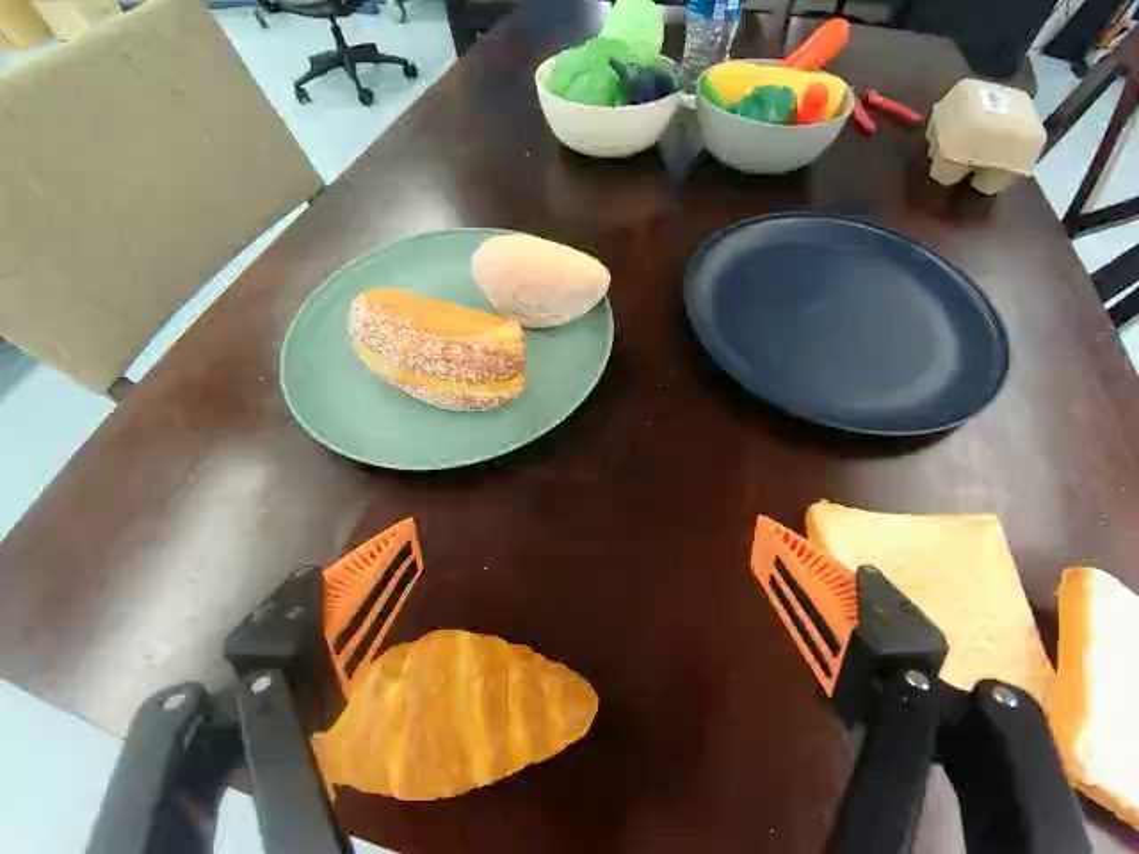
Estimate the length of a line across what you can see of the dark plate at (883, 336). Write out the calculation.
Physical size ≈ 25.8 cm
Opposite edges: (686, 273), (1006, 376)
Size in pixels = sqrt((1006 - 686)^2 + (376 - 273)^2) = 336 px
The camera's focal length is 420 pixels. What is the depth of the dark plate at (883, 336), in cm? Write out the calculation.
Depth = focal length * physical size / size in pixels = 420 * 25.8 / 336 = 32.2 cm
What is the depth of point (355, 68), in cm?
219.8
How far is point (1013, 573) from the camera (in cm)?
23.5
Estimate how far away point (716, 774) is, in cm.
20.5
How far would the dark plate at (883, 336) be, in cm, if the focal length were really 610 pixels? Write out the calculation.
Depth = focal length * physical size / size in pixels = 610 * 25.8 / 336 = 46.8 cm
